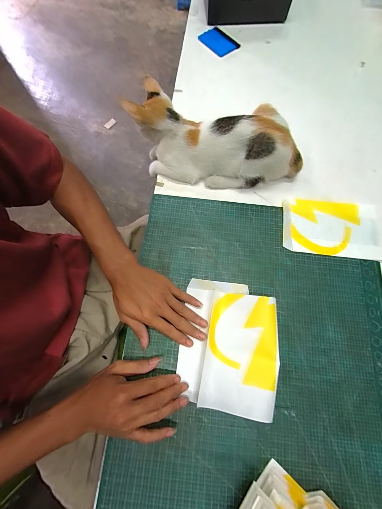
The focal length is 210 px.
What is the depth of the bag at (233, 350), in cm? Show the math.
Edges: (227, 282), (227, 413)
Physical size ≈ 20.8 cm
Size in the image = 413 - 282 = 131 px
Depth = focal length * physical size / size in the image = 210 * 20.8 / 131 = 33.3 cm
